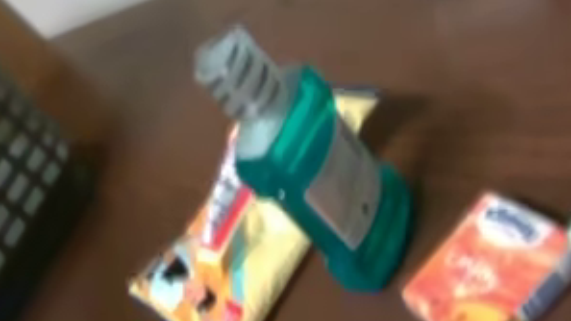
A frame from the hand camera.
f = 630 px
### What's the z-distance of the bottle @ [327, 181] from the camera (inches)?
roughly 12.8 inches

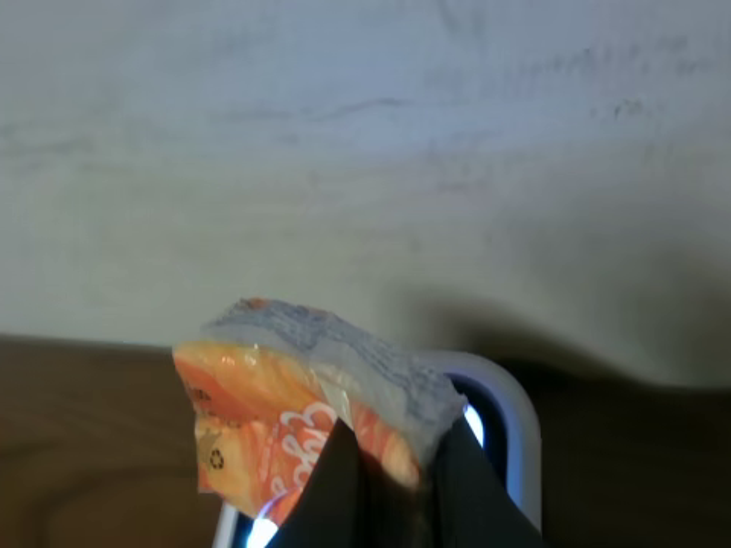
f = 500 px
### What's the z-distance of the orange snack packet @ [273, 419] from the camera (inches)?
roughly 4.4 inches

